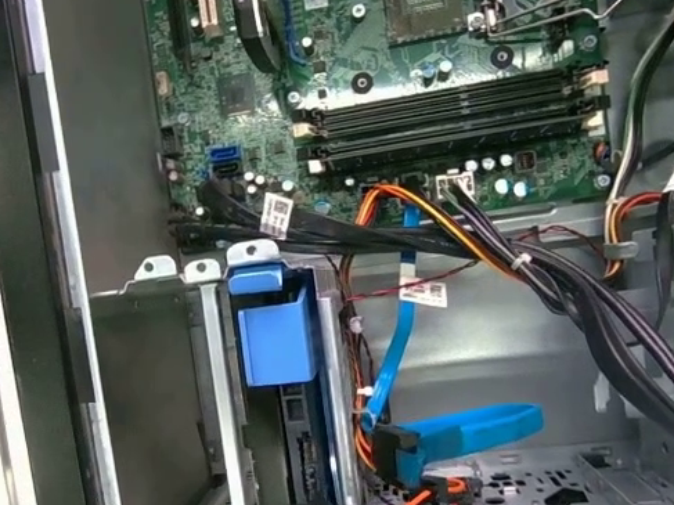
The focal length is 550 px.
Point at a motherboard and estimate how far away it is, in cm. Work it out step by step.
Location: (310, 93)
Edges: (158, 101), (606, 101)
Apparent size = 606 - 158 = 448 px
Actual size ≈ 24.5 cm
Distance from the camera = focal length * actual size / apparent size = 550 * 24.5 / 448 = 30.1 cm
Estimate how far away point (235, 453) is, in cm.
19.2
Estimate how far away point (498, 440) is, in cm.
19.8
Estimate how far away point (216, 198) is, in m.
0.270
